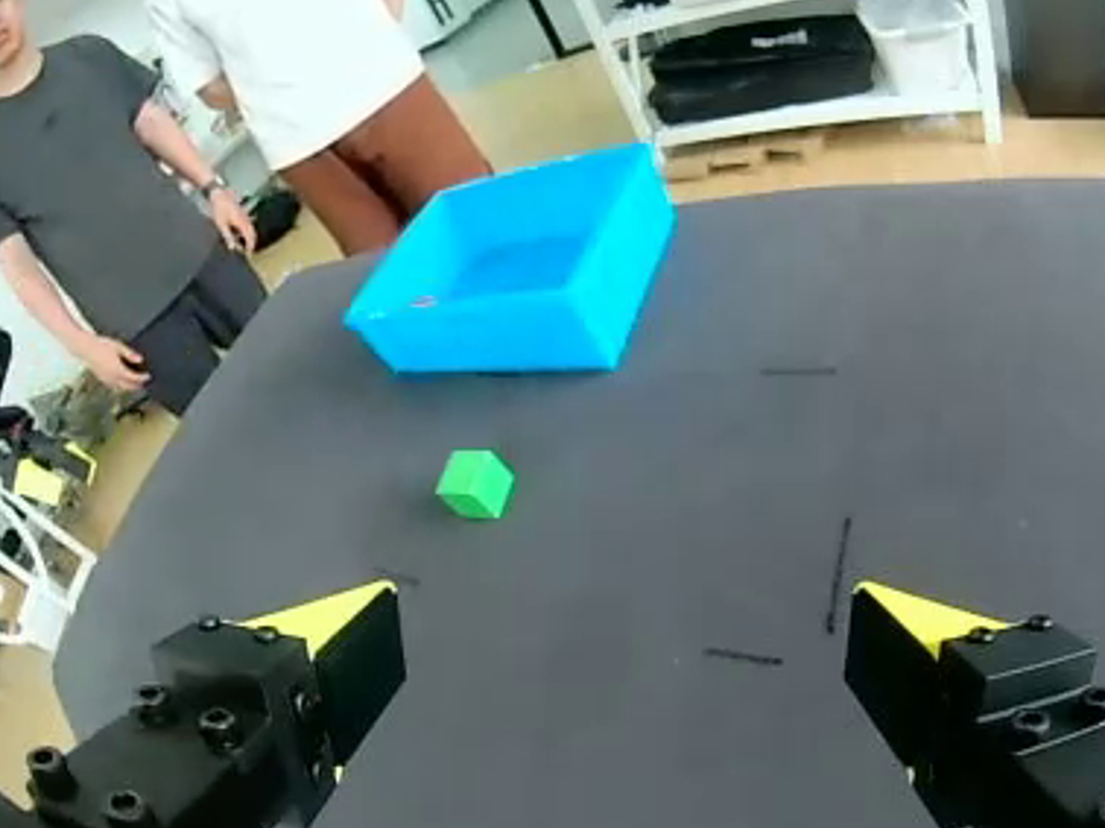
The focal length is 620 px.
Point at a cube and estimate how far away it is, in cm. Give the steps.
Position in the image: (475, 481)
Edges: (446, 468), (509, 499)
Size in the image = √((509 − 446)² + (499 − 468)²) = 70 px
Physical size ≈ 4.3 cm
Depth = focal length × physical size ÷ size in the image = 620 × 4.3 ÷ 70 = 38.1 cm
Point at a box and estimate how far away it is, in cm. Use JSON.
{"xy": [486, 332], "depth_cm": 40.5}
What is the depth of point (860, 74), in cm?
157.5
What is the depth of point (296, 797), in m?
0.058
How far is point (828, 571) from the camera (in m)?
0.265
